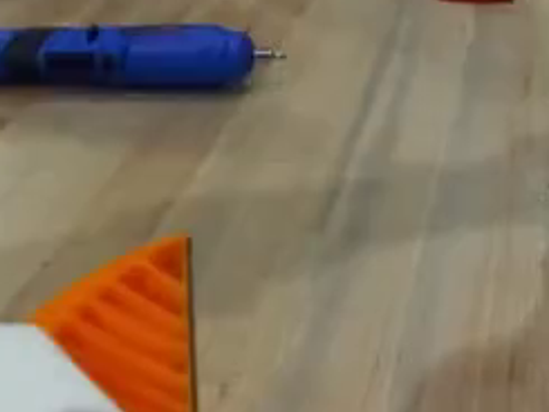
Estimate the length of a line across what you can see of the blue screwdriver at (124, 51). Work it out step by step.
Physical size ≈ 4.1 cm
Endpoints: (124, 27), (124, 86)
Size in the image = 86 - 27 = 59 px
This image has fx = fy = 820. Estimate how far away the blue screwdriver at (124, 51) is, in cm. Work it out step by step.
Depth = focal length * physical size / size in the image = 820 * 4.1 / 59 = 57.0 cm
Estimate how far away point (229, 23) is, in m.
0.71
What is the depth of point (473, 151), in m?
0.56
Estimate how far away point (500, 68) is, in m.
0.66
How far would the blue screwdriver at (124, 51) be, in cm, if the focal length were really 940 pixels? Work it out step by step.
Depth = focal length * physical size / size in the image = 940 * 4.1 / 59 = 65.3 cm
